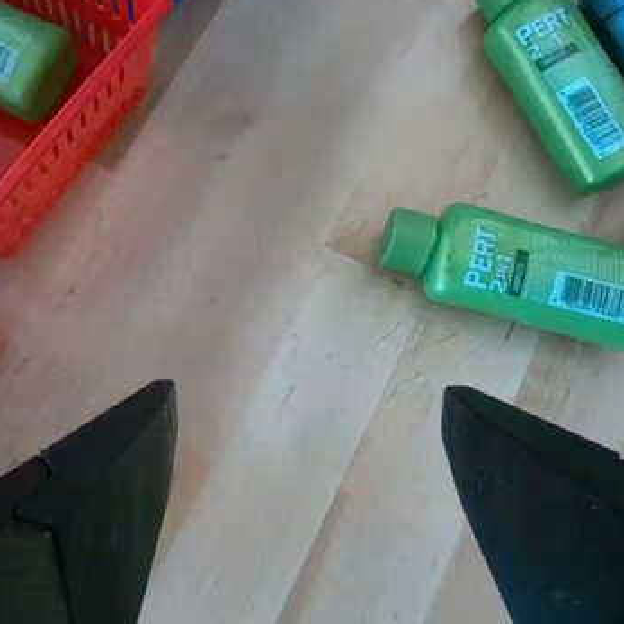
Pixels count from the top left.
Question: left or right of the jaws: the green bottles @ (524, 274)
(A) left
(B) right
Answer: (B)

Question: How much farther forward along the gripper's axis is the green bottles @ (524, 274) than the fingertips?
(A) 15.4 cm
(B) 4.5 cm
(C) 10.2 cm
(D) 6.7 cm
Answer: (C)

